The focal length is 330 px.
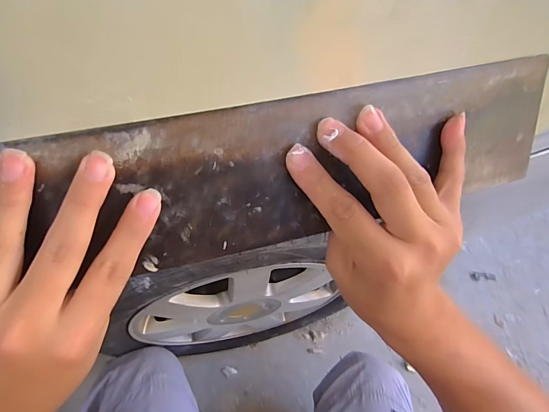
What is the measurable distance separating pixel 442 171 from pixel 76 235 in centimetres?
22.5

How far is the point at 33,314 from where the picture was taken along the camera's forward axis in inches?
6.17

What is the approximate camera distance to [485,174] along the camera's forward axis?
0.833 ft

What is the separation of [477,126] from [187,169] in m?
0.20

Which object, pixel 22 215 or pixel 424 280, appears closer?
pixel 22 215

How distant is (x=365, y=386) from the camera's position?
2.054 feet

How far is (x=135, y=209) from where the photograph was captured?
0.583 ft

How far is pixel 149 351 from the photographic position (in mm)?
624

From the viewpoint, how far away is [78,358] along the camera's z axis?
0.17 meters

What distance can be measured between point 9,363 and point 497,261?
1.21 metres

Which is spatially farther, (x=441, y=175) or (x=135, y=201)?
(x=441, y=175)

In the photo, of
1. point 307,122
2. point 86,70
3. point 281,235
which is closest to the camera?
point 86,70

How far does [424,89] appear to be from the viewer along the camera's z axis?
0.691ft

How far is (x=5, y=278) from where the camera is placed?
157 mm

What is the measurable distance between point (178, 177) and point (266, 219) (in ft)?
0.20

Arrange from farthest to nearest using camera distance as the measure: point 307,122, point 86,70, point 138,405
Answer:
1. point 138,405
2. point 307,122
3. point 86,70

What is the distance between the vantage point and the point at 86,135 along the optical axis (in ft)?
0.55

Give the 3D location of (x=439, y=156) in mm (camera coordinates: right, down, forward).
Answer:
(112, -34, 231)

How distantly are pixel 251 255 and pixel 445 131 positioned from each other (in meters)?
0.26

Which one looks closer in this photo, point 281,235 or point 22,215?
point 22,215

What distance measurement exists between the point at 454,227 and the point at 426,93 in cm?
8.5

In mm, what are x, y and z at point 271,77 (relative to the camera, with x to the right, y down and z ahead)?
(-2, -68, 175)

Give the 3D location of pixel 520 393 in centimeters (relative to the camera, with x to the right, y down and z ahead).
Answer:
(20.2, 15.4, 28.2)
